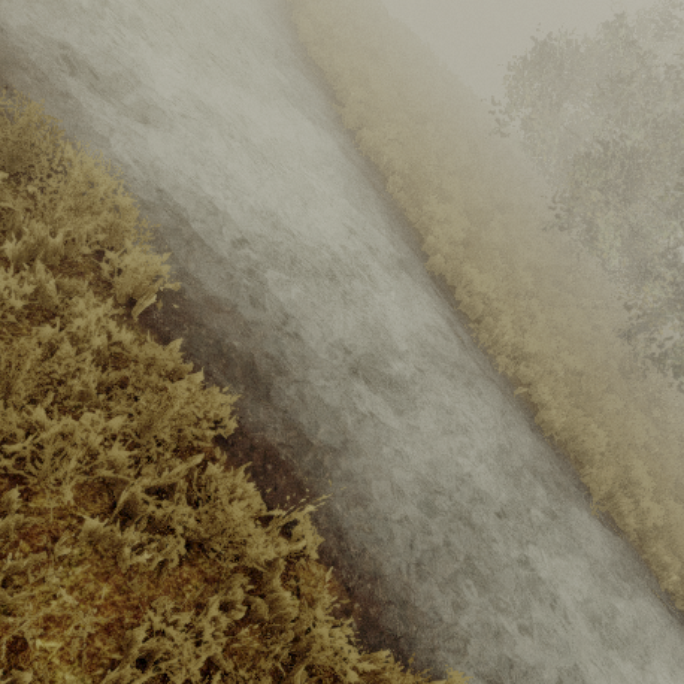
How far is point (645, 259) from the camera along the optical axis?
16303mm

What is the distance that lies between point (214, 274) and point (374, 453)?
2746mm

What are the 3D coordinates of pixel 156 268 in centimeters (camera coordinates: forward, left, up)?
(436, 161, 62)

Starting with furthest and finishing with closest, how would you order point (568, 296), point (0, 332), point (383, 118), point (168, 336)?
point (568, 296), point (383, 118), point (168, 336), point (0, 332)

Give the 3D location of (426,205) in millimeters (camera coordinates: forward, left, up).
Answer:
(11151, -1965, 3068)

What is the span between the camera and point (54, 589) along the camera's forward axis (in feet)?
9.24

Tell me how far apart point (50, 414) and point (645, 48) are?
24.0 m

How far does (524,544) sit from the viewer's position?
622 cm

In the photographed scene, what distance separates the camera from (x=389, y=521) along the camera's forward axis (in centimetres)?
489

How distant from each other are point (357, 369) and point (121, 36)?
6.19 meters

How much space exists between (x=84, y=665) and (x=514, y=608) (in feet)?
15.0

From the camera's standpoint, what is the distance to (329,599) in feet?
12.6

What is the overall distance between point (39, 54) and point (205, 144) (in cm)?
205

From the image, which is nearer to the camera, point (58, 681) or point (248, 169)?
point (58, 681)

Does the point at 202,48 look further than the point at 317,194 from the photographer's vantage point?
Yes

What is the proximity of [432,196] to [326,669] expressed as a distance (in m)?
10.3

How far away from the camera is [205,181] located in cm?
676

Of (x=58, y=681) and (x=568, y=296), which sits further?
(x=568, y=296)

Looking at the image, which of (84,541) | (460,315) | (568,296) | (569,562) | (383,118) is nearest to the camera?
(84,541)

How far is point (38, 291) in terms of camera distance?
3.92 m

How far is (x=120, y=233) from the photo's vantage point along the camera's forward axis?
4.71 meters

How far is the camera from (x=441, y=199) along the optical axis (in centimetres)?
1234

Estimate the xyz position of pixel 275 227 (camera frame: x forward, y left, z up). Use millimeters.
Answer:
(7173, 935, 1620)
